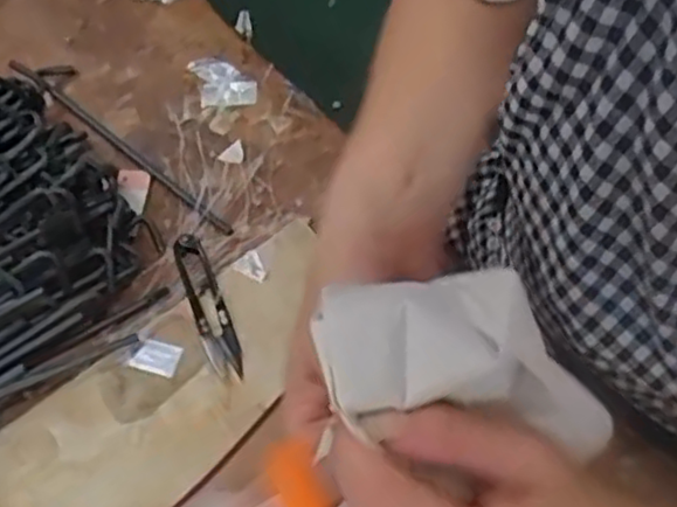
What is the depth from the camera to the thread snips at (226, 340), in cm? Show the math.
Opposite edges: (189, 234), (239, 380)
True span parallel to the image plane ≈ 9.8 cm
Apparent span = √((239 − 189)² + (380 − 234)²) = 154 px
Focal length ≈ 760 px
Depth = focal length × true span ÷ apparent span = 760 × 9.8 ÷ 154 = 48.4 cm
